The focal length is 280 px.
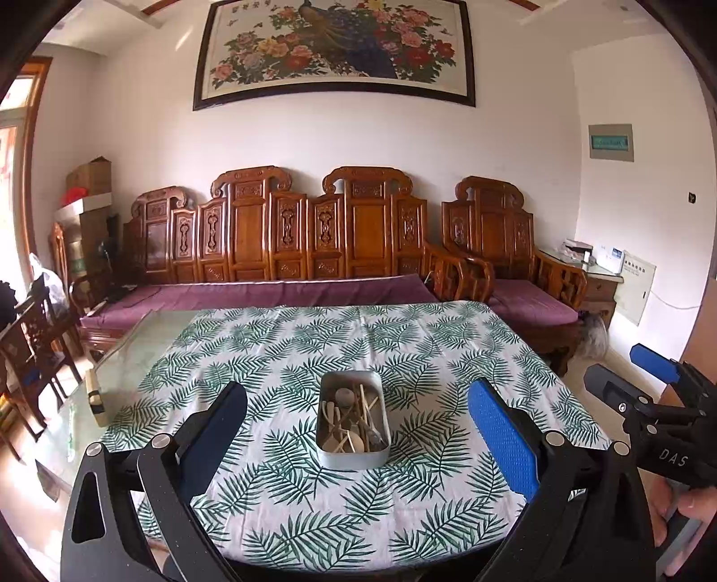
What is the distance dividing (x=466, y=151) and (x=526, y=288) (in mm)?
936

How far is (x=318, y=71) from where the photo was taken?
1.194 m

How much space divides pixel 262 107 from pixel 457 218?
138.9 cm

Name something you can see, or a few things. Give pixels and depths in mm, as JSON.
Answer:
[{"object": "gray tin", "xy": [352, 421], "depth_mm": 489}, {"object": "leaf-print worktop", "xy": [417, 354], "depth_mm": 714}, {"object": "wooden bench", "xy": [278, 251], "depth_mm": 1532}, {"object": "table", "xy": [448, 358], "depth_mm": 693}]

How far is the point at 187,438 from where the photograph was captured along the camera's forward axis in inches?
2.78

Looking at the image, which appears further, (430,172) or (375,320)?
(430,172)

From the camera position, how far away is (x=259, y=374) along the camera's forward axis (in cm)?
62.3

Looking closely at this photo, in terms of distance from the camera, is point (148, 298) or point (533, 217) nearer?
point (148, 298)

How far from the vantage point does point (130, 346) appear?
0.671 m

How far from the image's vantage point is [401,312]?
36.95 inches

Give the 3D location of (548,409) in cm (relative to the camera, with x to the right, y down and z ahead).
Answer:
(43.8, 24.1, 48.9)

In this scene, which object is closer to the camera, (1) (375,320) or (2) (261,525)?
(2) (261,525)

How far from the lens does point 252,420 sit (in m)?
0.491

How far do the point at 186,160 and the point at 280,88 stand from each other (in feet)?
2.468

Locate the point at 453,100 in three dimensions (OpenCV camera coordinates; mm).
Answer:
(593, -1273, 1298)

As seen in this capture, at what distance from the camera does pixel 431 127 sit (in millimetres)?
1392

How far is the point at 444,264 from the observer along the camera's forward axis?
1.259 metres

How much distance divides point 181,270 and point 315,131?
3.918 feet
